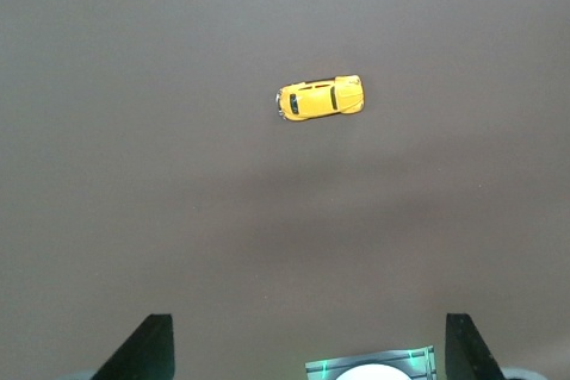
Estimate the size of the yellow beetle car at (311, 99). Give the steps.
True size ≈ 10.9 cm
Edge pixels: (277, 104), (363, 92)
Apparent size = sqrt((363 - 277)^2 + (104 - 92)^2) = 87 px
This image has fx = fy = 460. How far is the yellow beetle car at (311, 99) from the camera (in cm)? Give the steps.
Depth = focal length * true size / apparent size = 460 * 10.9 / 87 = 57.6 cm
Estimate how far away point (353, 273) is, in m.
0.661
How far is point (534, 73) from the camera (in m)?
0.601
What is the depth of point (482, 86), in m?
0.603
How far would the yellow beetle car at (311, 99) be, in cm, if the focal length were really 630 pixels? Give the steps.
Depth = focal length * true size / apparent size = 630 * 10.9 / 87 = 78.9 cm
